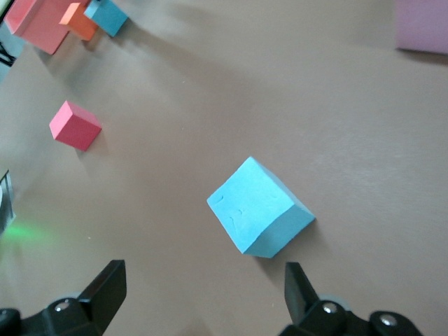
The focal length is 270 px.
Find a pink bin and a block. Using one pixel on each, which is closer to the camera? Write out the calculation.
Pink bin: pixel (33, 20), depth: about 75.0 cm
Block: pixel (260, 213), depth: about 21.1 cm
Comparison: 21.1 < 75.0
Answer: block
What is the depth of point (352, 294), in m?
0.214
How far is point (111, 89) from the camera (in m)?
0.542
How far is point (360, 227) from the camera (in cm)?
22.8
